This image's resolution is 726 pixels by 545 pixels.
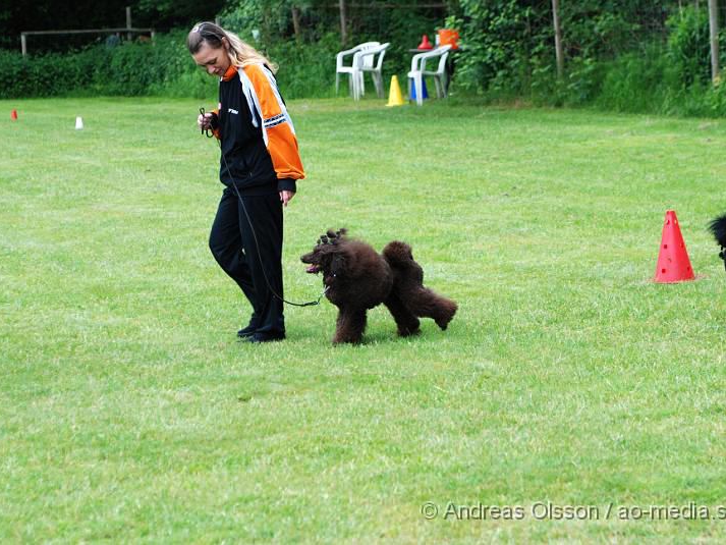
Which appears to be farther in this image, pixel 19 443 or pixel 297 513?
pixel 19 443

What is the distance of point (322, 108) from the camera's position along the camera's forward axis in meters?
26.4

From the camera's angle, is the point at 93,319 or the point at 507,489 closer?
the point at 507,489

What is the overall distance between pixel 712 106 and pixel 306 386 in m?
14.3

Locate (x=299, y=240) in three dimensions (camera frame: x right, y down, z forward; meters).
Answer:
(-0.68, -0.34, 12.16)

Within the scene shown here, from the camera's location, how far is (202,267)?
36.0 ft

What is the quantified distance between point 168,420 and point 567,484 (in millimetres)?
2254

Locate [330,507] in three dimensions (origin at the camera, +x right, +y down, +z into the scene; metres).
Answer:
(-0.14, 0.98, 4.66)

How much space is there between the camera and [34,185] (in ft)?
56.3

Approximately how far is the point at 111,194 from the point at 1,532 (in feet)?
39.2

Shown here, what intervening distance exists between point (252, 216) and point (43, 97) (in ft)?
104

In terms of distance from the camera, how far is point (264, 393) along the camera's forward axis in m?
6.47

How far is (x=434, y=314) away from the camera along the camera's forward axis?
25.5ft

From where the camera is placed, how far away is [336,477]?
5015mm

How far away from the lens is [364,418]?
5875mm

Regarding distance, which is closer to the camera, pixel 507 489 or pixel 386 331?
pixel 507 489

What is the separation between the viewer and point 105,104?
3299cm

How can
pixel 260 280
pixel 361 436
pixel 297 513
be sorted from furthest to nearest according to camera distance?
pixel 260 280, pixel 361 436, pixel 297 513

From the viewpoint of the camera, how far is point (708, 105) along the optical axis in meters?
19.2

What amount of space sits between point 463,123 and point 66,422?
53.2 ft

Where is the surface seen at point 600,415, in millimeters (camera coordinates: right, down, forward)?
(1203, 723, 5707)

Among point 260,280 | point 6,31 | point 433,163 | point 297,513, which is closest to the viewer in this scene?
point 297,513

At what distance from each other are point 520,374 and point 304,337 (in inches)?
78.4
